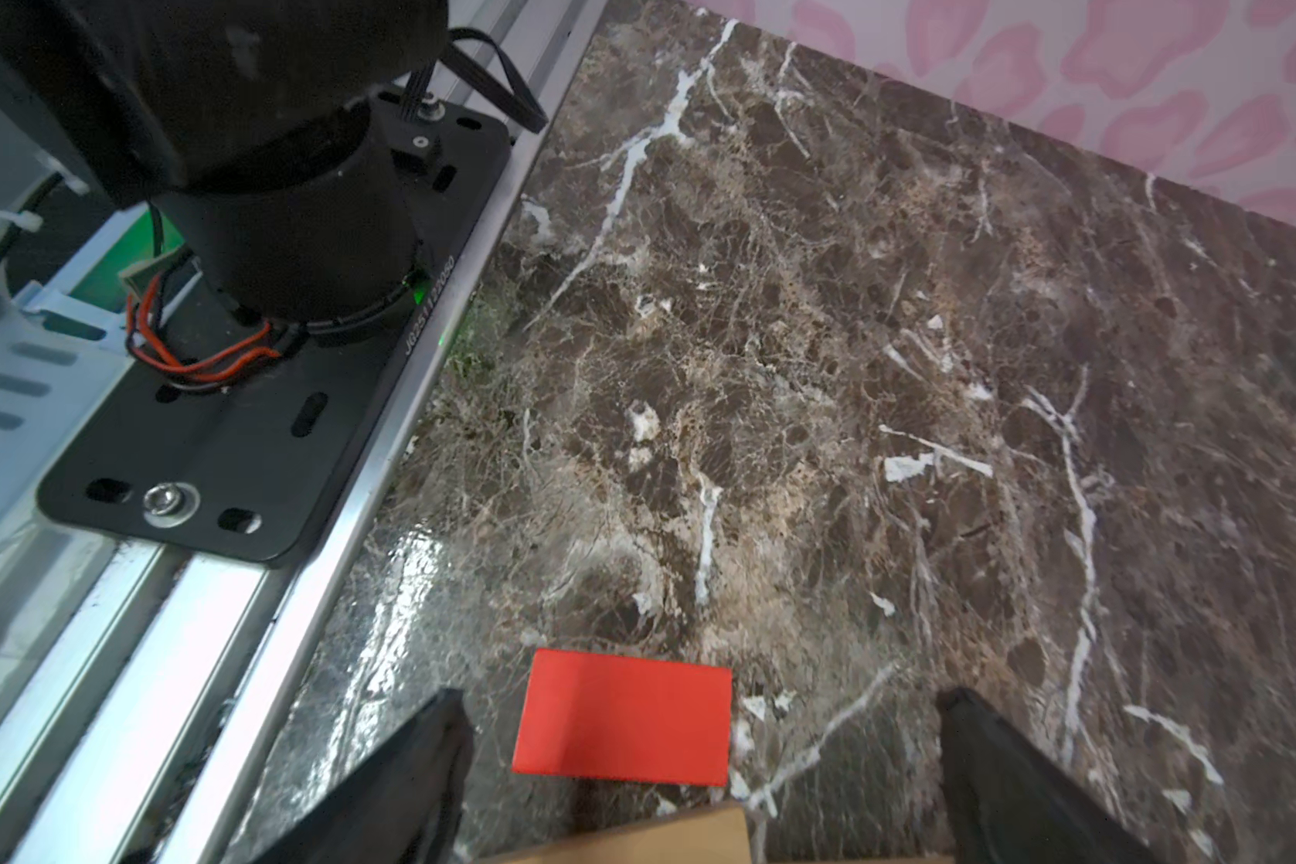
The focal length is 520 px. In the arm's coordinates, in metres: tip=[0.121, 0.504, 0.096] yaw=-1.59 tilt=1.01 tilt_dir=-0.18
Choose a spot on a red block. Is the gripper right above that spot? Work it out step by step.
Red block: at (624, 716)
Spot straight below the gripper: (648, 729)
Gap right in the image ≈ -0.008 m
Gap up in the image ≈ 0.003 m
Image right, in the arm's axes = (cos(yaw), sin(yaw)) = (cos(-1.59), sin(-1.59)) = (-0.019, -1.000)
Image up, in the arm's axes = (-sin(yaw), cos(yaw)) = (1.000, -0.019)
Move = gap right × image right + gap up × image up = -0.008 × (-0.019, -1.000) + 0.003 × (1.000, -0.019) = (0.003, 0.008) m
New position = tip + move = (0.121, 0.504) + (0.003, 0.008) = (0.124, 0.512) m
Length of the move = √(0.003² + 0.008²) = 0.009 m
Lined up (within 0.02 m)? 0.009 < 0.02, so yes
